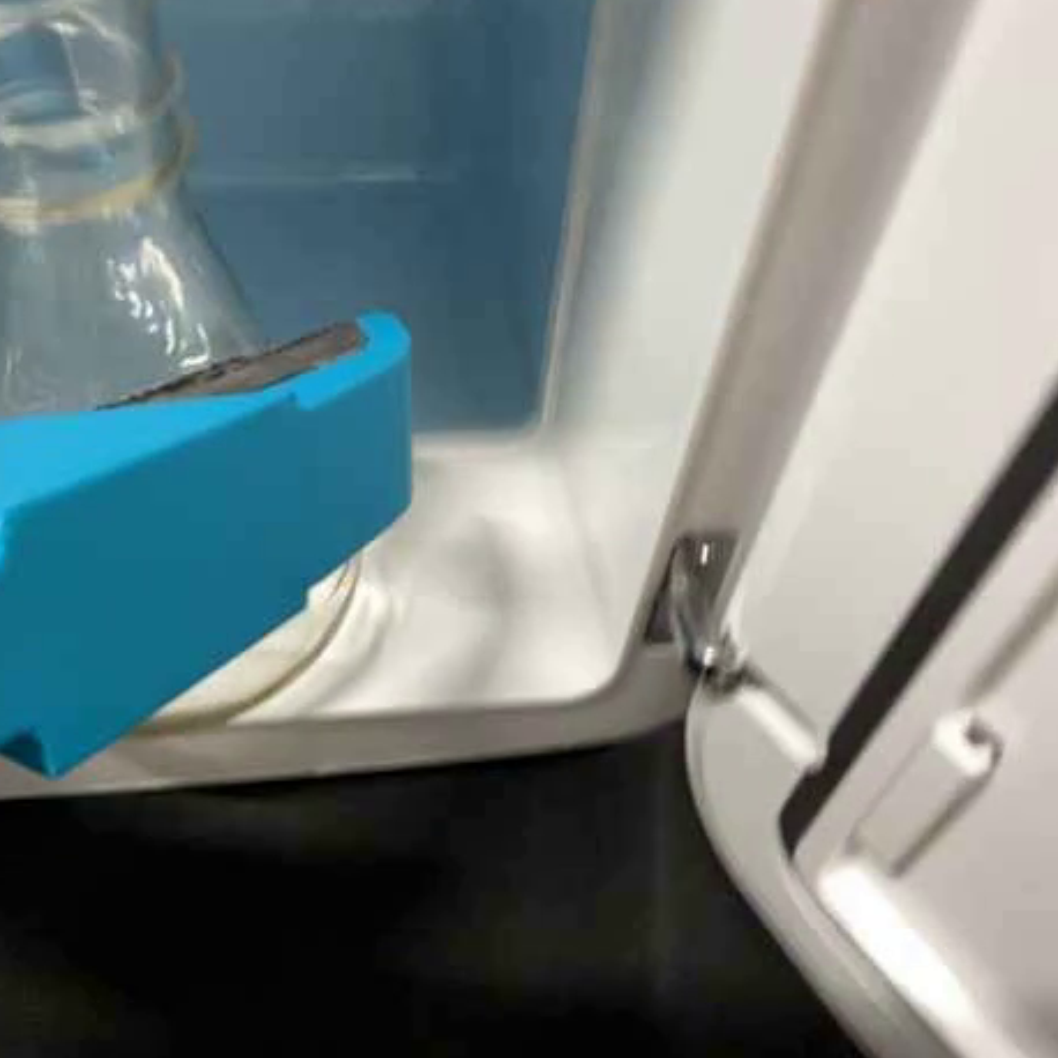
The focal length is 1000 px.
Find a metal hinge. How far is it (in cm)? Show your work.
Location: (687, 620)
Edges: (688, 535), (701, 680)
Apparent span = √((701 − 688)² + (680 − 535)²) = 146 px
Actual span ≈ 2.6 cm
Distance = focal length × actual span / apparent span = 1000 × 2.6 / 146 = 17.8 cm
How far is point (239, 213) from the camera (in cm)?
33.9
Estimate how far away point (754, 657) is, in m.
0.178
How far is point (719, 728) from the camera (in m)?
0.195
